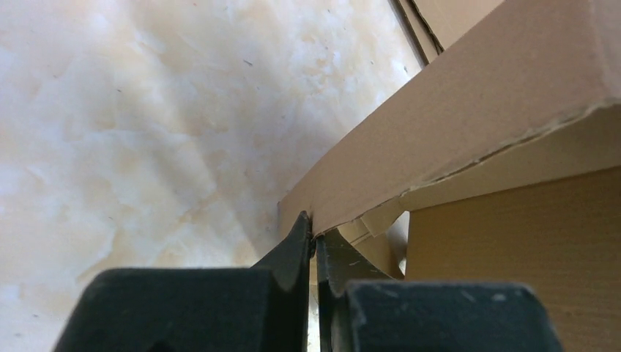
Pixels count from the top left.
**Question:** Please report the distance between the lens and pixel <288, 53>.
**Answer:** Somewhere near 21 centimeters.

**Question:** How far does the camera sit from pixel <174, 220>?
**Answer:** Its depth is about 17 centimeters.

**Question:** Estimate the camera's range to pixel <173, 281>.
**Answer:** It's about 3 centimeters away.

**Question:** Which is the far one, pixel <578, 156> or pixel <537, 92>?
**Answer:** Farther: pixel <578, 156>

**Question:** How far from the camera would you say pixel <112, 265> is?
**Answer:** Roughly 15 centimeters from the viewpoint.

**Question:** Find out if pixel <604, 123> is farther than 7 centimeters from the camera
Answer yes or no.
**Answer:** Yes.

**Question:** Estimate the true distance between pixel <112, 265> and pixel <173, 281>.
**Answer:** It's about 15 centimeters.

